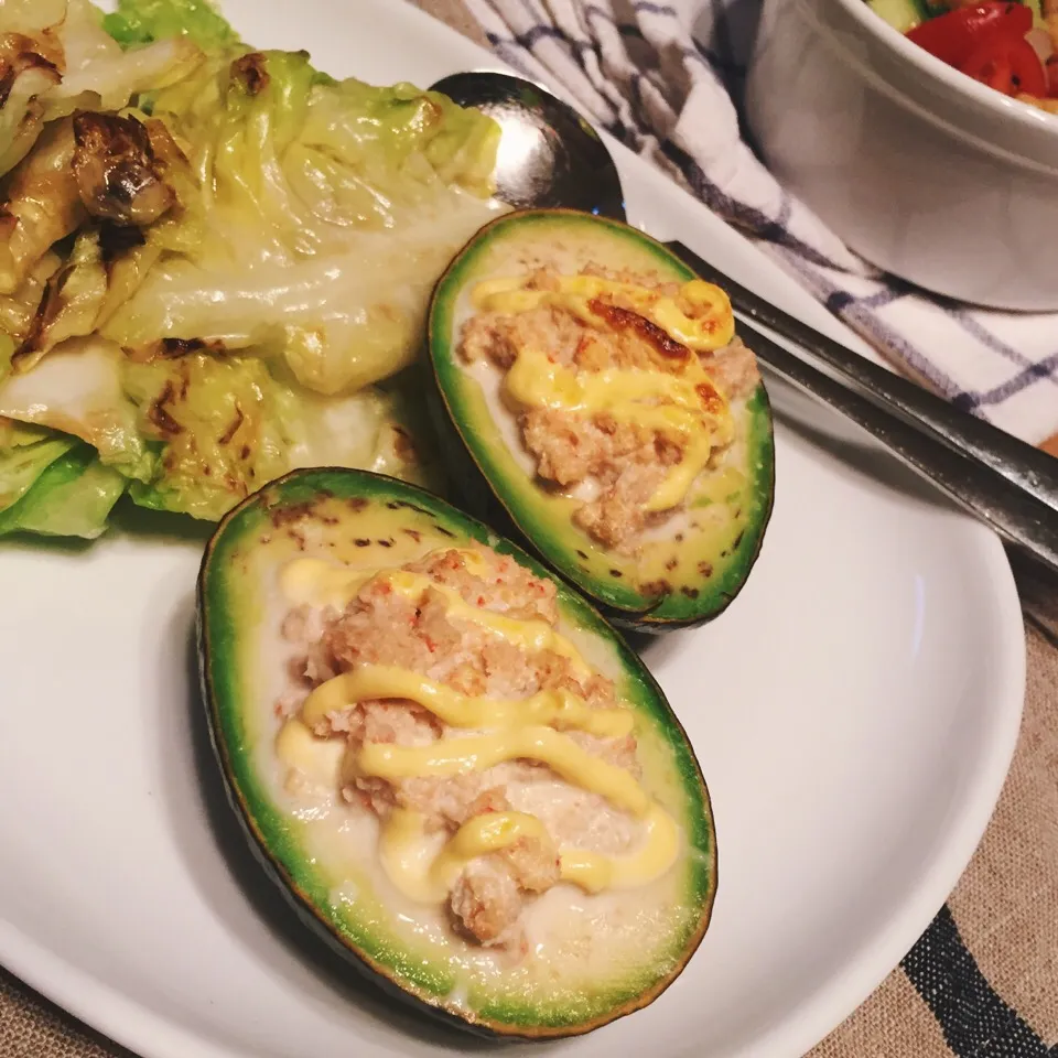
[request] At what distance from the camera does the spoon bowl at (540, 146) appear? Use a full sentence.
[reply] Seen from the camera, the spoon bowl at (540, 146) lies at a depth of 35.1 cm.
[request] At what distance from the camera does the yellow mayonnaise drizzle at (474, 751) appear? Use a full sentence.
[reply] Seen from the camera, the yellow mayonnaise drizzle at (474, 751) lies at a depth of 23.5 cm.
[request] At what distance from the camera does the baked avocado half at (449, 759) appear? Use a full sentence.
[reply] Seen from the camera, the baked avocado half at (449, 759) lies at a depth of 23.3 cm.
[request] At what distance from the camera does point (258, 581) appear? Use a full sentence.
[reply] Seen from the camera, point (258, 581) lies at a depth of 25.4 cm.
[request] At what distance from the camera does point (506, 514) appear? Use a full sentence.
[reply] Seen from the camera, point (506, 514) lies at a depth of 27.6 cm.
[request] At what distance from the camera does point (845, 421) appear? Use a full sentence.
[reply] Seen from the camera, point (845, 421) lies at a depth of 33.7 cm.
